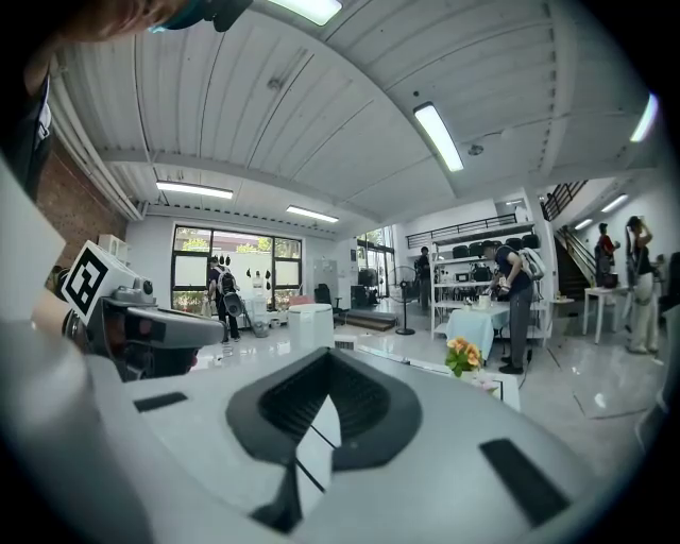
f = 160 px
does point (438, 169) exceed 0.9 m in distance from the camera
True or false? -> true
